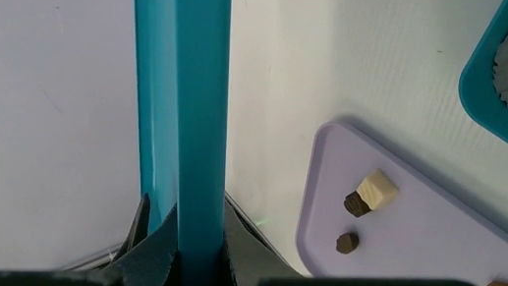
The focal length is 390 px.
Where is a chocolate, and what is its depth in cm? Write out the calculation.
Location: (357, 205)
Opposite edges: (348, 196), (362, 215)
Size in the image = √((362 - 348)² + (215 - 196)²) = 24 px
Real size ≈ 2.1 cm
Depth = focal length · real size / size in the image = 390 · 2.1 / 24 = 34.1 cm
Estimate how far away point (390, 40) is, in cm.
27.9
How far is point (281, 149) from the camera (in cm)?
46.3
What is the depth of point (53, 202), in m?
0.814
